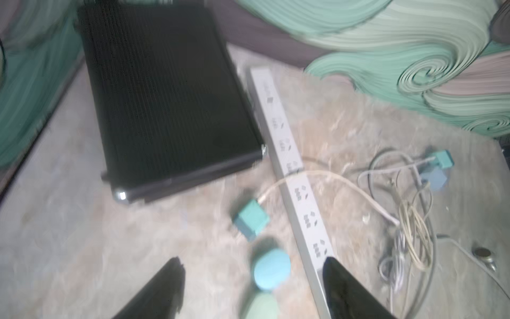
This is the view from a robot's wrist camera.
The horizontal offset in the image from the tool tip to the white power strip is 99 millimeters right.
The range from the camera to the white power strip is 290 millimeters.
